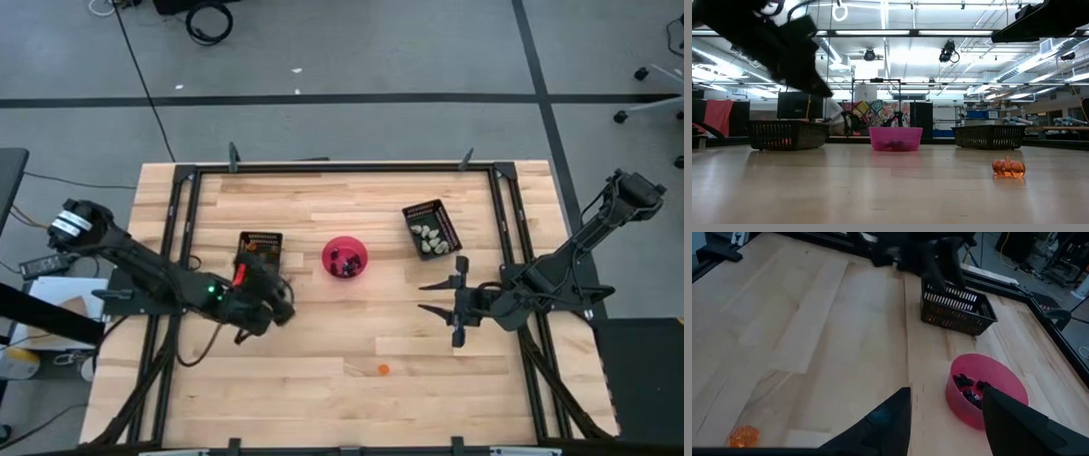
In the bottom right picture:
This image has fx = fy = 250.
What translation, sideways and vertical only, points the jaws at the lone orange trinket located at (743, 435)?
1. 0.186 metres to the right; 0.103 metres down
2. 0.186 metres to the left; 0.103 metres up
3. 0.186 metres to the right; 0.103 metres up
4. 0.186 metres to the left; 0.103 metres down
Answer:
4
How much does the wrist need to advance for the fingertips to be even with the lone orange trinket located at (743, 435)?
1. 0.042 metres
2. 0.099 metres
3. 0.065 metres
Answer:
2
